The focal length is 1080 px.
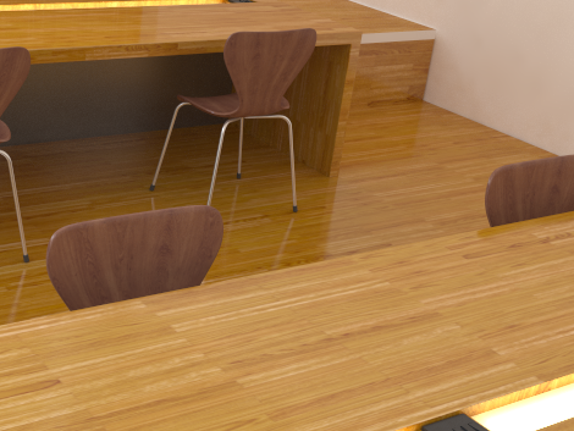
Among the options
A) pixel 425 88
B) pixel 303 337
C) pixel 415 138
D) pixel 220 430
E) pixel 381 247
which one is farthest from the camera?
pixel 425 88

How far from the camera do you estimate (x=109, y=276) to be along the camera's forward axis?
2033mm

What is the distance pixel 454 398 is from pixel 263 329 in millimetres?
344

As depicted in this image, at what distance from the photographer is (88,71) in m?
4.41

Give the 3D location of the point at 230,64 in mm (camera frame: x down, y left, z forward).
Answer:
(-507, 191, 3634)

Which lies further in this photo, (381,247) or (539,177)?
(381,247)

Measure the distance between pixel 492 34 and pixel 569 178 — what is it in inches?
108

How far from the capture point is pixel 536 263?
233 cm

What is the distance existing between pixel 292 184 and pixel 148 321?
7.25 feet

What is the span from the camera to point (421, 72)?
5.71 metres

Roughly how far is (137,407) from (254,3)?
3178mm

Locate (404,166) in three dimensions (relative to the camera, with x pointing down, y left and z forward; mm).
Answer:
(-209, -501, 4731)

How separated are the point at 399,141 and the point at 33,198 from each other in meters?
1.90

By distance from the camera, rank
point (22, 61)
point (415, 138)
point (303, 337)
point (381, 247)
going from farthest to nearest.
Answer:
point (415, 138)
point (381, 247)
point (22, 61)
point (303, 337)

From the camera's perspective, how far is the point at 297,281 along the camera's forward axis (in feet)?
6.82

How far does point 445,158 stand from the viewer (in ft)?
16.1

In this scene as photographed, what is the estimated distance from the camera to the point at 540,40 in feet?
17.0

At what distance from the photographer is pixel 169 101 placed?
15.5 ft

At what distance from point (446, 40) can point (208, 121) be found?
56.7 inches

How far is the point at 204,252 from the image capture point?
215 cm

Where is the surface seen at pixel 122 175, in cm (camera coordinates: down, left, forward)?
(-16, 64, 418)

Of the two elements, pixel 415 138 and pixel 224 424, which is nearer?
pixel 224 424
